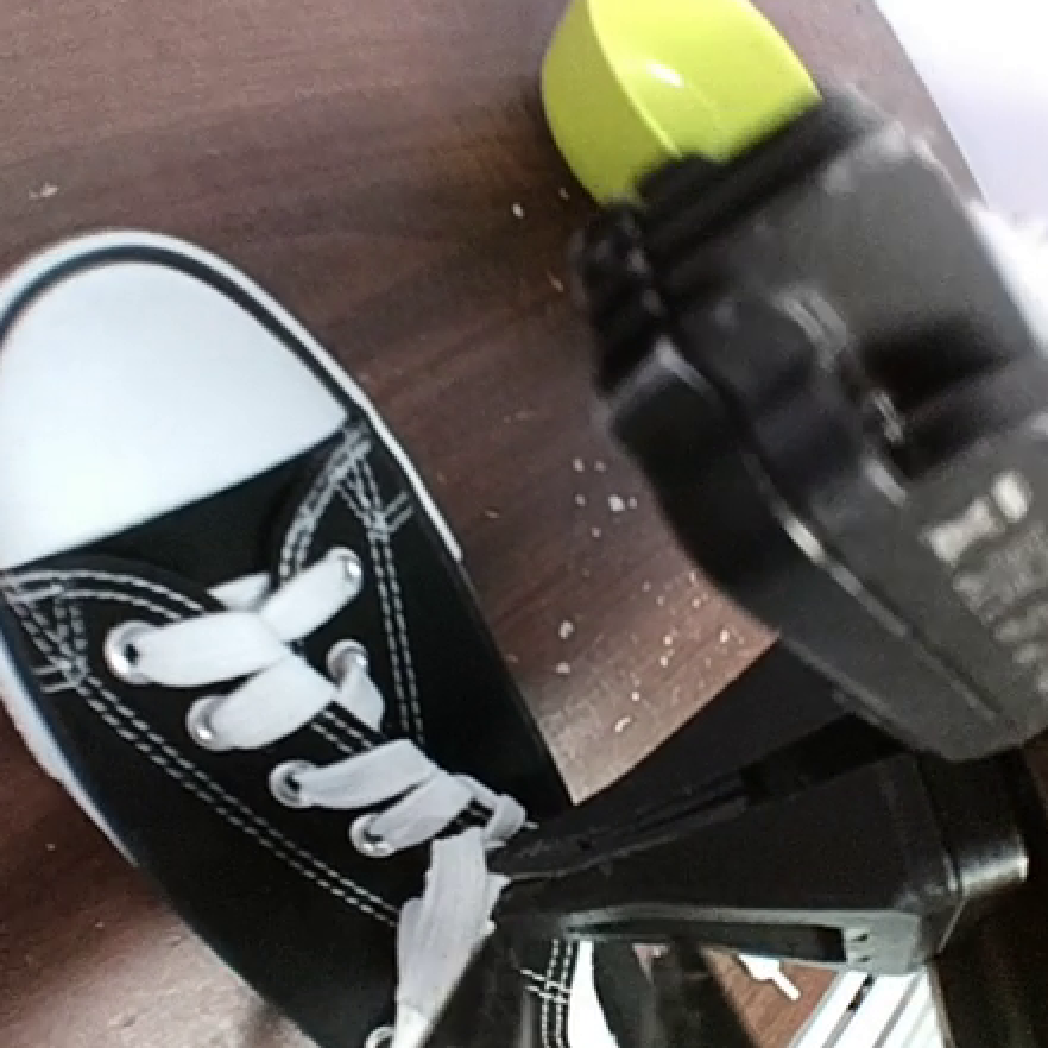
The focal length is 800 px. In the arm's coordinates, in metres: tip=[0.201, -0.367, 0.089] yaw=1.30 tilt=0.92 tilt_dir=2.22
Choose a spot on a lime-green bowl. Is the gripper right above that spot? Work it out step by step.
Lime-green bowl: pixel (664, 67)
Where the gripper would land: (415, 907)
Offset right in the image ~ 0.079 m
Offset up in the image ~ 0.261 m
Image right, in the arm's axes = (cos(yaw), sin(yaw)) = (cos(1.30), sin(1.30)) = (0.267, 0.964)
Image up, in the arm's axes = (-sin(yaw), cos(yaw)) = (-0.964, 0.267)
Move = offset right * image right + offset up * image up = 0.079 * (0.267, 0.964) + 0.261 * (-0.964, 0.267) = (-0.231, 0.146) m
Goal = tip + move = (0.201, -0.367) + (-0.231, 0.146) = (-0.030, -0.221) m
Distance to move = sqrt((-0.231)**2 + 0.146**2) = 0.273 m
Lined up (within 0.02 m)? 0.273 >= 0.02, so no
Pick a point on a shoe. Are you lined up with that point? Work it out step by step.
Shoe: pixel (231, 635)
Where the gripper would land: (415, 907)
Offset right in the image ~ -0.037 m
Offset up in the image ~ 0.045 m
Image right, in the arm's axes = (cos(yaw), sin(yaw)) = (cos(1.30), sin(1.30)) = (0.267, 0.964)
Image up, in the arm's axes = (-sin(yaw), cos(yaw)) = (-0.964, 0.267)
Move = offset right * image right + offset up * image up = -0.037 * (0.267, 0.964) + 0.045 * (-0.964, 0.267) = (-0.053, -0.024) m
Goal = tip + move = (0.201, -0.367) + (-0.053, -0.024) = (0.148, -0.391) m
Distance to move = sqrt((-0.053)**2 + (-0.024)**2) = 0.058 m
Lined up (within 0.02 m)? 0.058 >= 0.02, so no
